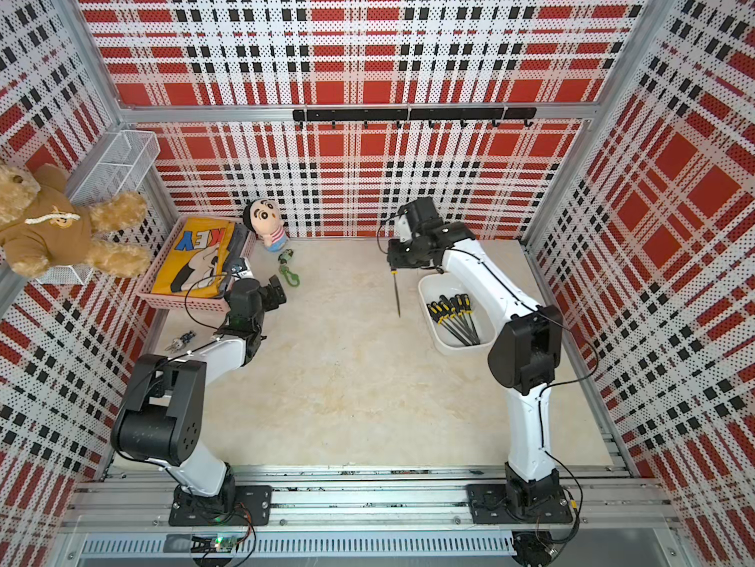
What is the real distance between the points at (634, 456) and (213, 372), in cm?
95.3
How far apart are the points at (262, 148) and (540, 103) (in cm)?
72.8
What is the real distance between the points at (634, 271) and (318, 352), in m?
0.77
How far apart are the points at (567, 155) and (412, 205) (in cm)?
58.9
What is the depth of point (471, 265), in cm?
62.9
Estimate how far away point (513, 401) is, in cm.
59.7
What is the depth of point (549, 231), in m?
1.18
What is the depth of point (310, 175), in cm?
110.1
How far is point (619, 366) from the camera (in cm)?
88.7
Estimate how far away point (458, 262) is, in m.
0.64
